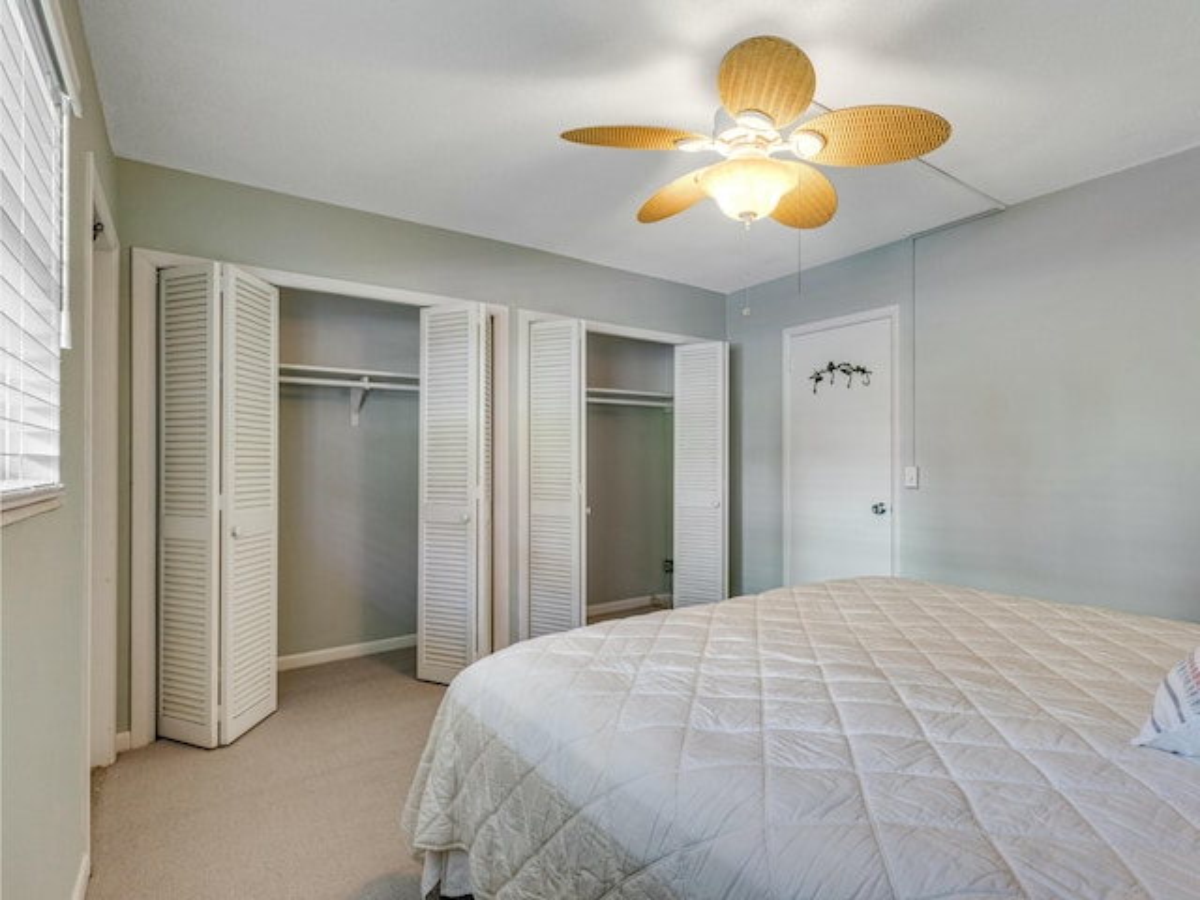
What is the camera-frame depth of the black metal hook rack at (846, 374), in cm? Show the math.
Edges: (808, 379), (872, 370)
Physical size across the line of sight ≈ 40.7 cm
Size in the image = √((872 - 808)² + (379 - 370)²) = 65 px
Focal length ≈ 600 px
Depth = focal length · physical size / size in the image = 600 · 40.7 / 65 = 375.7 cm
